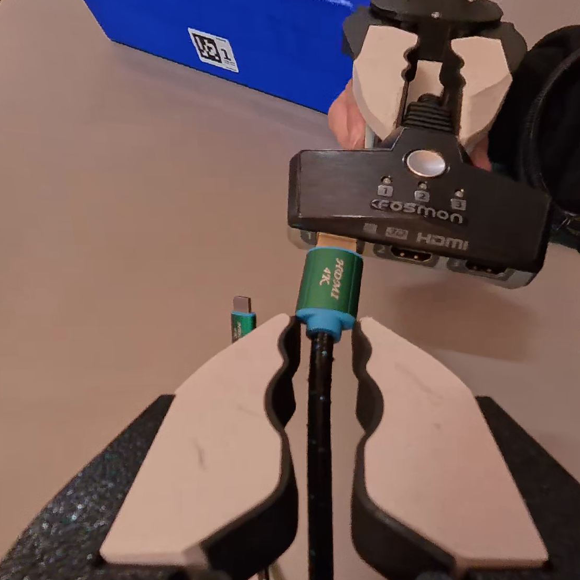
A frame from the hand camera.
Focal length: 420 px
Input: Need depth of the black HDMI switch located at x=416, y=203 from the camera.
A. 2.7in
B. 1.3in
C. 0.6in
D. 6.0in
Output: D
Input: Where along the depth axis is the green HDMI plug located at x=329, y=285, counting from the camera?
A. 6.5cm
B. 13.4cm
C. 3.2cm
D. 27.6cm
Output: B
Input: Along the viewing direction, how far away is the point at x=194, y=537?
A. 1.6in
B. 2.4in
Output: B
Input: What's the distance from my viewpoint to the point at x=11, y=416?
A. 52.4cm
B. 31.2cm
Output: B
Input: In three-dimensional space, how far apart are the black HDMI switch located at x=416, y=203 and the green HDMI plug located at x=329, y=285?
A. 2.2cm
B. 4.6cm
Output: B
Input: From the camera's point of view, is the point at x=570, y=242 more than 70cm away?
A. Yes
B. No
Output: B
